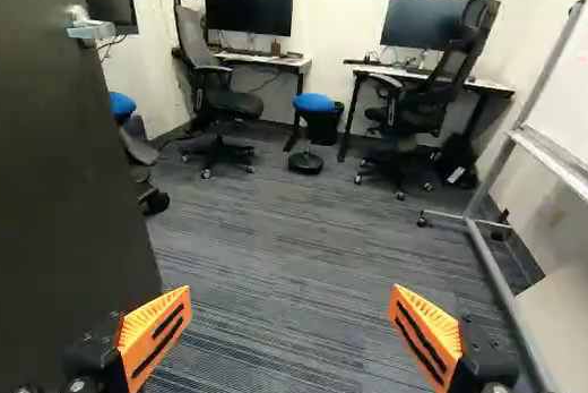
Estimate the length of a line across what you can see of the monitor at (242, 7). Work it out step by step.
Actual size ≈ 81.1 cm
Opposite edges: (205, 5), (292, 11)
Size in pixels = √((292 - 205)² + (11 - 5)²) = 87 px
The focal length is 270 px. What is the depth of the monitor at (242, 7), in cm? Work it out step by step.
Depth = focal length × actual size / size in pixels = 270 × 81.1 / 87 = 251.7 cm
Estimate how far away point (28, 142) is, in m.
0.461
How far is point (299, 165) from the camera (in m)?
2.299
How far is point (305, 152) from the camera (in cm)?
241.0
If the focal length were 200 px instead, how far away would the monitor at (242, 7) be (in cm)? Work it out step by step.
Depth = focal length × actual size / size in pixels = 200 × 81.1 / 87 = 186.4 cm
